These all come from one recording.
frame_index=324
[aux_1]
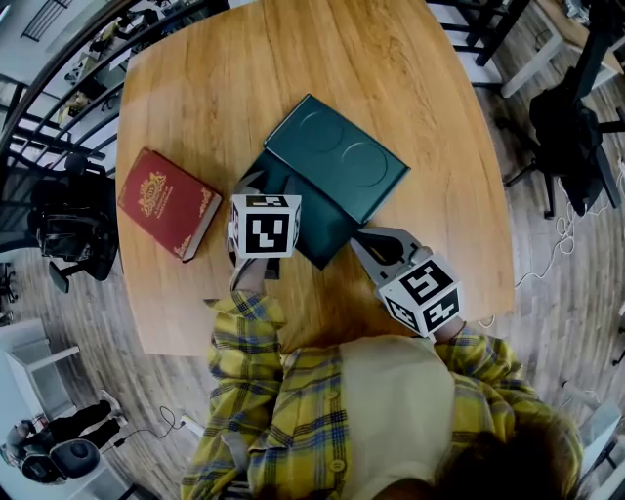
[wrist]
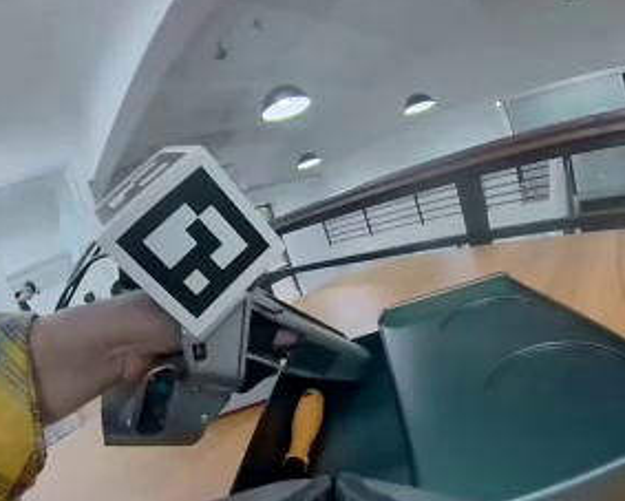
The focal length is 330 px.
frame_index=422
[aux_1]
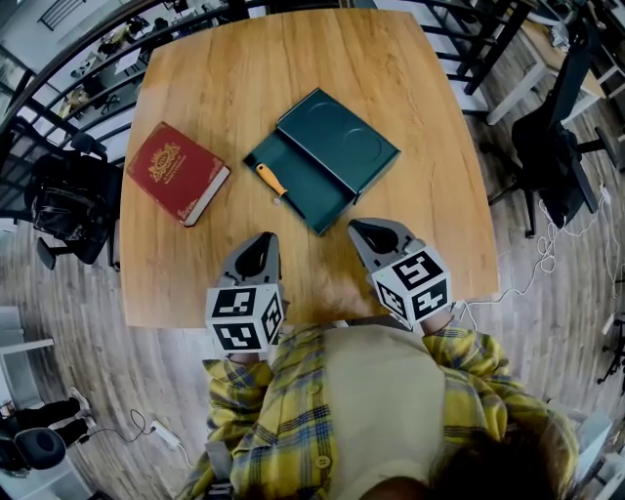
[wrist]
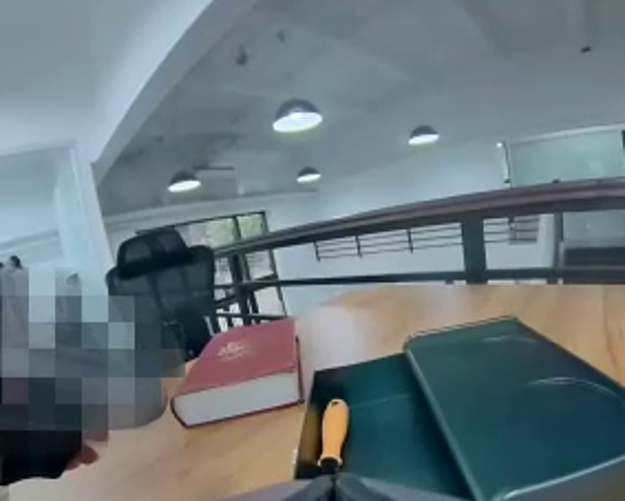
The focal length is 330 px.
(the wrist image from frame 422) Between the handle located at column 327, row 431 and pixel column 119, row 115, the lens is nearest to the handle located at column 327, row 431.
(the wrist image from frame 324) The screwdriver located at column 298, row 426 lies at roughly 0.267 m from the camera.
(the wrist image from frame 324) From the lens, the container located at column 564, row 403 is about 0.122 m away.
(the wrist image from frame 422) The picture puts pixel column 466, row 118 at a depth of 5.530 m.
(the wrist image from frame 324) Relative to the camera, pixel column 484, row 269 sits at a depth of 0.575 m.
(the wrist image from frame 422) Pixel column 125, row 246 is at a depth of 1.462 m.
